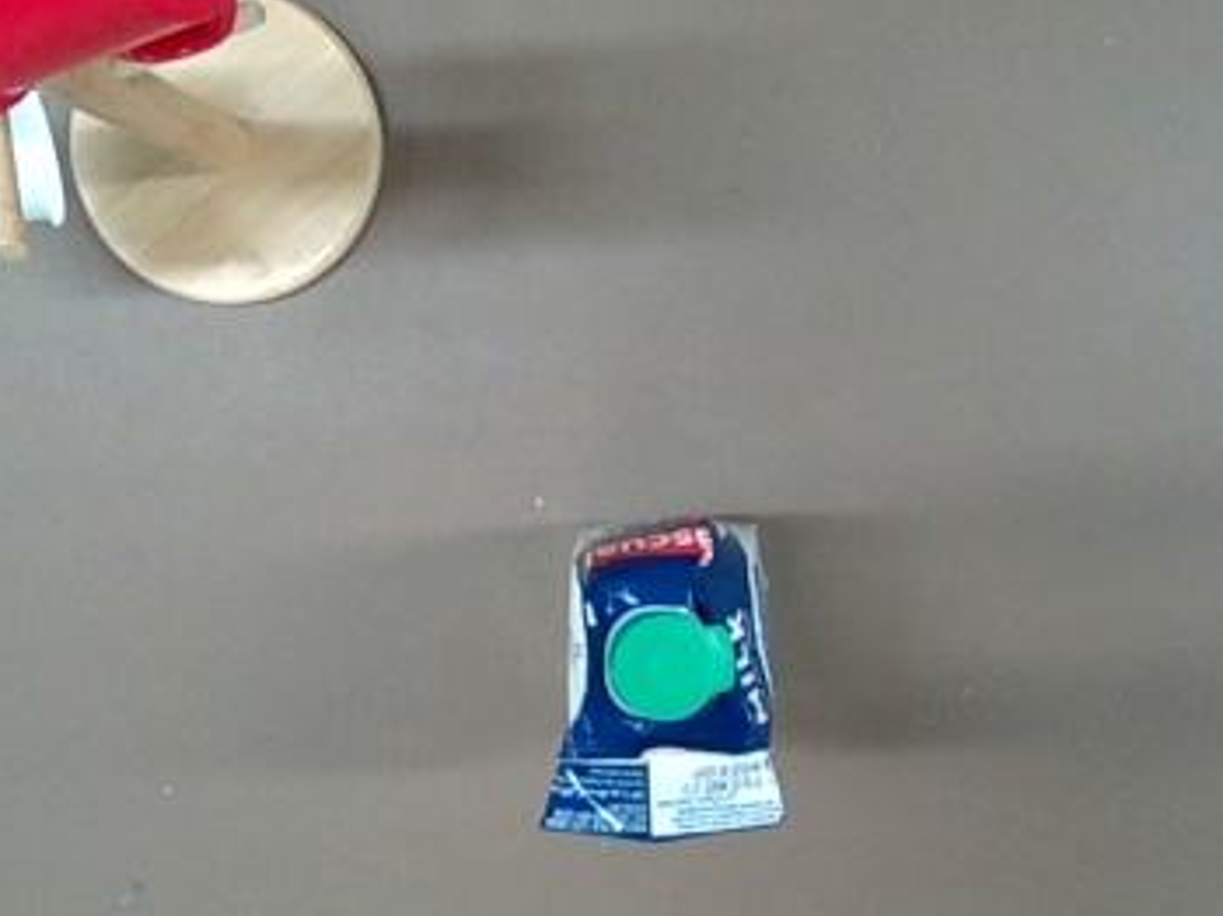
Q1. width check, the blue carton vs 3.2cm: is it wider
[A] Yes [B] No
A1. A

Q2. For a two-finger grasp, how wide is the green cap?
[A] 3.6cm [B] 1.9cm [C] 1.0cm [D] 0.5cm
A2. A

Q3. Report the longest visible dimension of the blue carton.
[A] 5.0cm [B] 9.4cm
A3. B

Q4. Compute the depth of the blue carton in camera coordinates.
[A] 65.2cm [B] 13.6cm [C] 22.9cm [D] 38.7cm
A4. D

